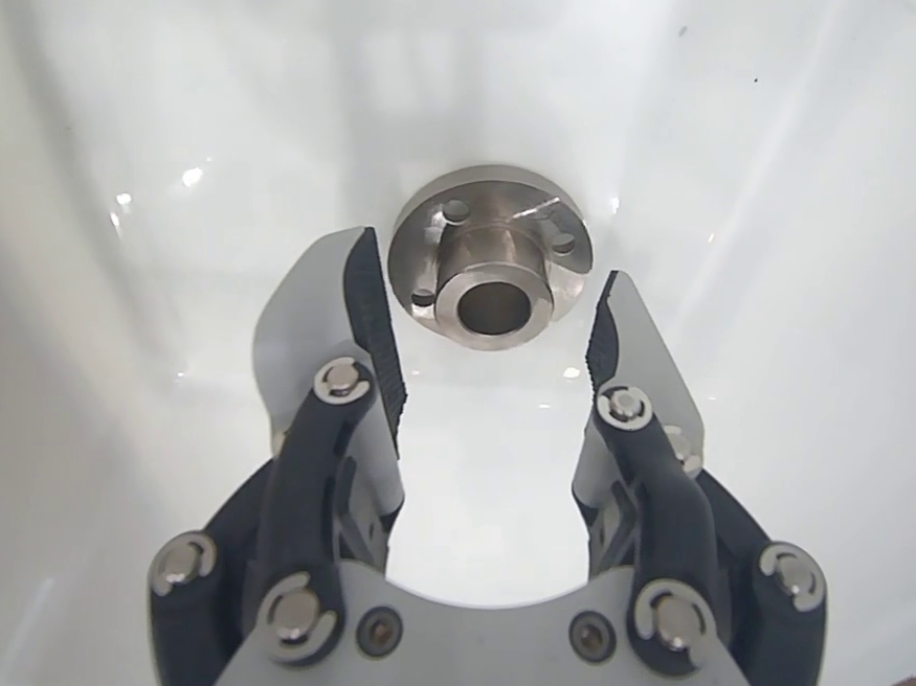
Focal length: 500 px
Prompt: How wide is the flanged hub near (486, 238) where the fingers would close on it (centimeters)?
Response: 5.3 cm

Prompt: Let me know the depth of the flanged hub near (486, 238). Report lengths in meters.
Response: 0.126 m

